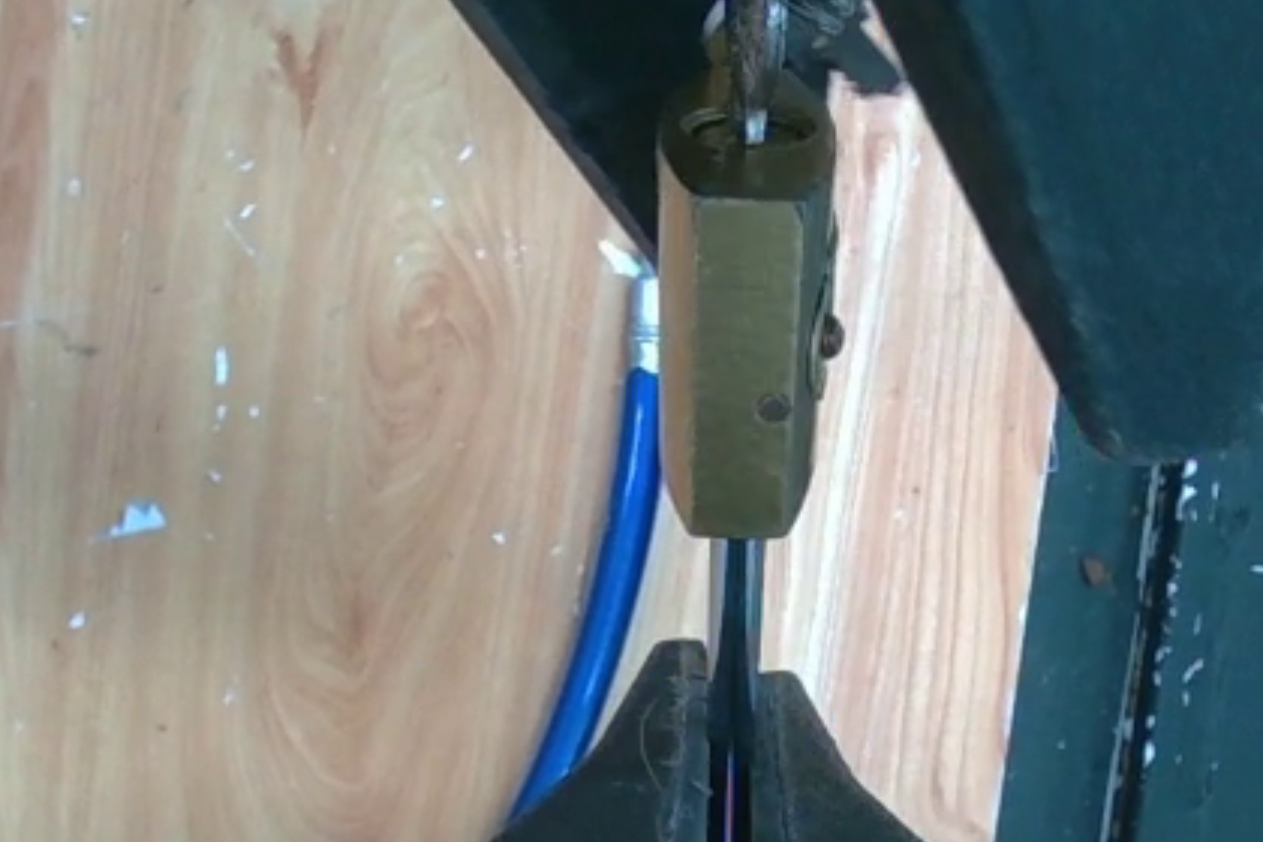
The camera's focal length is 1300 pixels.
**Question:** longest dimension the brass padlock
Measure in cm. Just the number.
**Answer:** 2.7

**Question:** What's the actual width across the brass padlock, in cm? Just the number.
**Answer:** 1.1

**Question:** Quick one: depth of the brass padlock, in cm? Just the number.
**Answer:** 8.1

